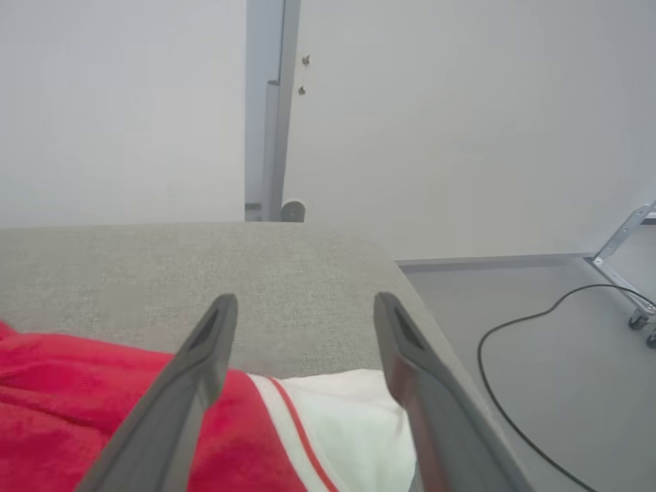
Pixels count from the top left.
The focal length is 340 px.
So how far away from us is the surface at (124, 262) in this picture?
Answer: 27.1 centimeters.
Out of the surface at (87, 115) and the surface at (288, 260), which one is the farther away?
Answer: The surface at (87, 115).
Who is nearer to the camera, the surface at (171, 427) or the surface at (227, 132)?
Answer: The surface at (171, 427).
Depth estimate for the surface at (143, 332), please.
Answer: 22.5 centimeters.
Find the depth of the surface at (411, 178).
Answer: 72.0 centimeters.
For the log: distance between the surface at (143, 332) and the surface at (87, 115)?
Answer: 31.3 centimeters.
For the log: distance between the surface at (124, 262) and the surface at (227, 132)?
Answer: 25.6 centimeters.
